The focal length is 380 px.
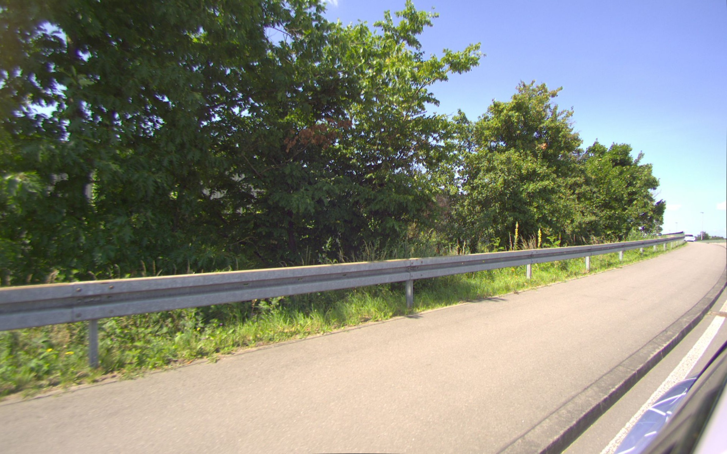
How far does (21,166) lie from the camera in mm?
4504

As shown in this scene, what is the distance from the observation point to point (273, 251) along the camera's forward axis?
9999 millimetres

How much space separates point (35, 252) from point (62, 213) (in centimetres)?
64

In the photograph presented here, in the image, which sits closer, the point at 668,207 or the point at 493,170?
the point at 493,170

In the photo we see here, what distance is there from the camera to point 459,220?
13962 millimetres

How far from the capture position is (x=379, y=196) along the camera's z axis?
8694 millimetres

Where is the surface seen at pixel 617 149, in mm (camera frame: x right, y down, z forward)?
(23208, -6325, 33709)

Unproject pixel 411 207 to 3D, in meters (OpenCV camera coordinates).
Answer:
(1.29, -0.37, 9.14)

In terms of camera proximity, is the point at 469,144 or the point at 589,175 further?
the point at 589,175

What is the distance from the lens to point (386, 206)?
9.06 m

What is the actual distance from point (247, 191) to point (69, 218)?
4.51 m

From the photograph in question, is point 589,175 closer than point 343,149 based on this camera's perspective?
No

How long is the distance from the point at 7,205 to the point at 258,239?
4.82m

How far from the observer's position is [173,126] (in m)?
6.02

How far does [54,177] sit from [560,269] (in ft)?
34.6

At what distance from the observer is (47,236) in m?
4.73

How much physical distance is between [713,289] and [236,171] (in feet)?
36.2

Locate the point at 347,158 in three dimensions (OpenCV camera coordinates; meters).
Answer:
(-0.30, -1.70, 10.33)

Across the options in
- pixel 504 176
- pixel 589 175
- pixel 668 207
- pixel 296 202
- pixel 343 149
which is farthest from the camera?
pixel 668 207

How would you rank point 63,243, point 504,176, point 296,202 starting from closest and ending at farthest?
point 63,243
point 296,202
point 504,176

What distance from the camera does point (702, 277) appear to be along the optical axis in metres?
10.3

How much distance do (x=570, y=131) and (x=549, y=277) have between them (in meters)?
8.39

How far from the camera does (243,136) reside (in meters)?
8.09
